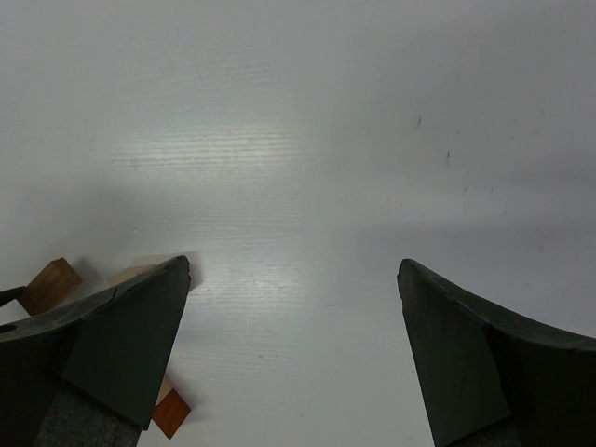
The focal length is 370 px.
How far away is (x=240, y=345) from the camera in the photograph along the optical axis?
344mm

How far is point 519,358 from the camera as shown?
0.064 metres

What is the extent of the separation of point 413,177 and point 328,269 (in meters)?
0.105

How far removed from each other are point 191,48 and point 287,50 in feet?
0.276

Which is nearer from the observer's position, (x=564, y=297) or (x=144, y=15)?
(x=564, y=297)

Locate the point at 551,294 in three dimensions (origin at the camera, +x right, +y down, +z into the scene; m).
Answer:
(0.199, 0.059, 0.293)

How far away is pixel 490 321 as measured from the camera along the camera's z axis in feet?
0.271

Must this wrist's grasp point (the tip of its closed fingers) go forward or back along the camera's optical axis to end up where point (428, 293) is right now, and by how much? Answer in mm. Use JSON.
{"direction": "back", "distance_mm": 38}

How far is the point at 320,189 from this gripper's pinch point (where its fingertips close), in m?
0.169

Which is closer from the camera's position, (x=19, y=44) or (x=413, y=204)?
(x=413, y=204)

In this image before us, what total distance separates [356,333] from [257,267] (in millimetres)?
106

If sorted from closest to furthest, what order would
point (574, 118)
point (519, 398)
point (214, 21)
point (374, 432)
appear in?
1. point (519, 398)
2. point (574, 118)
3. point (214, 21)
4. point (374, 432)

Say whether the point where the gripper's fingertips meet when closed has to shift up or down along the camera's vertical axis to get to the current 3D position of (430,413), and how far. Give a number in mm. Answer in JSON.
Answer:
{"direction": "down", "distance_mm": 40}

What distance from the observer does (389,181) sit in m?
0.301

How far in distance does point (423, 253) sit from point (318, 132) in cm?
13.3

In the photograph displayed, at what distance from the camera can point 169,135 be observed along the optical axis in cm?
32.5

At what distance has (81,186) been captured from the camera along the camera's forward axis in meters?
0.347

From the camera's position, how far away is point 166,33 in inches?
12.30

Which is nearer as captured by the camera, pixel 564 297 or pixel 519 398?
pixel 519 398

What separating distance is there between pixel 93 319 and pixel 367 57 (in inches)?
10.81

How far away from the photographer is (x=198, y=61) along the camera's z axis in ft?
1.022

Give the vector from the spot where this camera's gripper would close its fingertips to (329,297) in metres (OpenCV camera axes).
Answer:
(0.026, 0.048, 0.174)

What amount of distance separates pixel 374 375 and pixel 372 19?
0.300m

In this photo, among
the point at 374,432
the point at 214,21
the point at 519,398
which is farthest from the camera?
the point at 374,432

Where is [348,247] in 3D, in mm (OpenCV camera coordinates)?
(37, 22, 314)

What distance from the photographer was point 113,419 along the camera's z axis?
9.4cm

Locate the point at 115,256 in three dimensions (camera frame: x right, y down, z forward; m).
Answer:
(-0.184, 0.034, 0.351)
